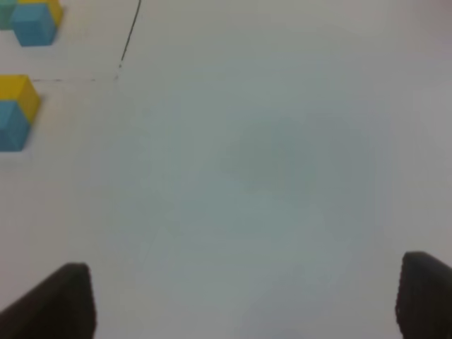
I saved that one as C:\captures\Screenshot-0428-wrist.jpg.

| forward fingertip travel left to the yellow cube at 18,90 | 11.6 inches |
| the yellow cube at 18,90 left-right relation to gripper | Left |
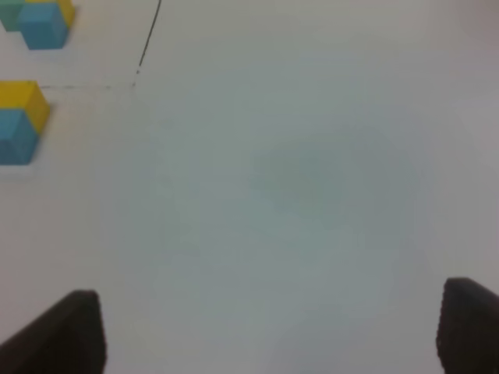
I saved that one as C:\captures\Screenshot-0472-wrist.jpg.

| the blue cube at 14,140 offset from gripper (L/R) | Left by 7.4 inches |
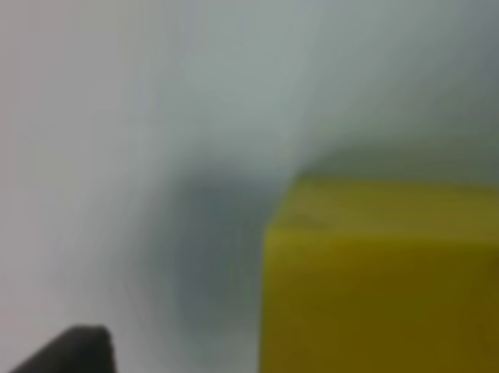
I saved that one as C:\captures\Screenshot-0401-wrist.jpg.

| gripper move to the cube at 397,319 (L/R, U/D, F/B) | Right by 0.1 inches / up by 0.4 inches / back by 0.2 inches |
